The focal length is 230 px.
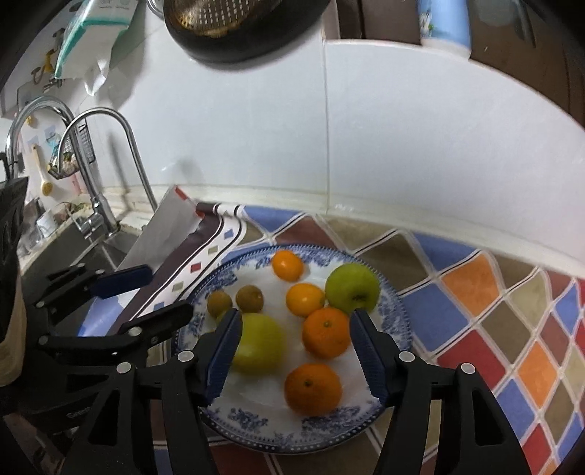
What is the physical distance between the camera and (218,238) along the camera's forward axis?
1.042ft

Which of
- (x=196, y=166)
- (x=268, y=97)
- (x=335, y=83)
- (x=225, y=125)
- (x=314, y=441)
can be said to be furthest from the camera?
(x=196, y=166)

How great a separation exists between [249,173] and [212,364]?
0.880ft

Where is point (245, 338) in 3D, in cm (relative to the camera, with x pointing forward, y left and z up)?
(15.2, 3.7, -6.3)

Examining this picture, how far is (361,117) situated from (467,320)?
0.24 m

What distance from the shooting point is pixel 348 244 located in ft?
0.85

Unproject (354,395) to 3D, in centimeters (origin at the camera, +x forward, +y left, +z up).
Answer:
(13.9, -4.4, -10.8)

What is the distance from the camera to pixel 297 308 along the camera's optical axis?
0.19 m

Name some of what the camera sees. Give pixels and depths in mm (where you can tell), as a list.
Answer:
- green apple (351, 287): 180 mm
- curved tap (131, 142): 203 mm
- blue-and-white plate (394, 310): 191 mm
- dark pan (238, 33)
- white bag (164, 230): 281 mm
- yellow-green apple (260, 341): 152 mm

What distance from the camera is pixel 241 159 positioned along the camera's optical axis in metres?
0.28

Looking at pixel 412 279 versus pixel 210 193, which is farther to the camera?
pixel 210 193

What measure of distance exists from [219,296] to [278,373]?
0.298 feet

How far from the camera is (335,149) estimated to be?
23.1 cm

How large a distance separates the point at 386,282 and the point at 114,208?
680 millimetres

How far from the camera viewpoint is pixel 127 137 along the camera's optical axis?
197 mm

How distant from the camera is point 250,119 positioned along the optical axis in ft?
0.78

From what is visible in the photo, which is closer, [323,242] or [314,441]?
[314,441]

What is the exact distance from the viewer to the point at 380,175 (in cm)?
22.9
